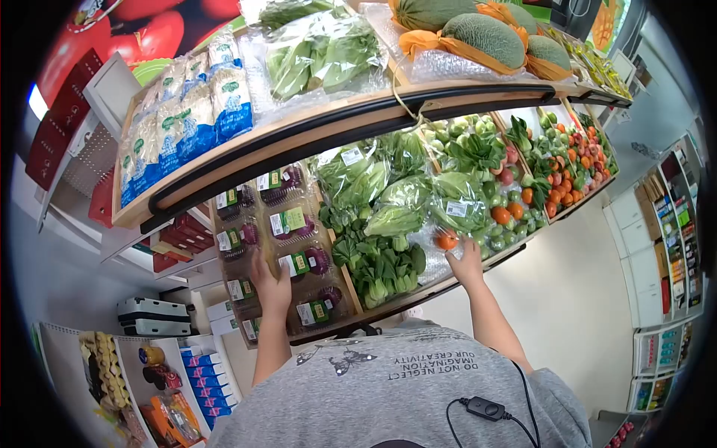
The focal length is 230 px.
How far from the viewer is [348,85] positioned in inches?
13.13

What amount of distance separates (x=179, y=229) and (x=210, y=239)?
0.161m

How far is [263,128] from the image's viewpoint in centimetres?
28.0

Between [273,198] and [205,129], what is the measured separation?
407mm

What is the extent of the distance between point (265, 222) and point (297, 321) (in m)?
0.316

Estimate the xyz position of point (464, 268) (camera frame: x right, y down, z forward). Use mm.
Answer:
(208, 102, 441)

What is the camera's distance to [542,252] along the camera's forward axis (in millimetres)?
1310

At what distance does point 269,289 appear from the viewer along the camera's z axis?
1.273 feet

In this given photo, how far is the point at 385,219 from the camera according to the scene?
624 mm

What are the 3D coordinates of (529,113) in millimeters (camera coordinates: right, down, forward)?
(792, -509, 807)

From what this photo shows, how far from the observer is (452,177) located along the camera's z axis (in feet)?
2.059

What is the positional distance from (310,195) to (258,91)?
0.395 meters

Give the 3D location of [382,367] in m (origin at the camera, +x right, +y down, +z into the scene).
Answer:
(0.019, 0.148, 0.196)

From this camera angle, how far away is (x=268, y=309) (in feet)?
1.234

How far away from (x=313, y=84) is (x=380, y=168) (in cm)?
40.2

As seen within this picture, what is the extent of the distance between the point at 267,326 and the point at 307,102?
37.4 cm

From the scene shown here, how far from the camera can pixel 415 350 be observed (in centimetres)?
20.6

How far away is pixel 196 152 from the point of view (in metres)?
0.264
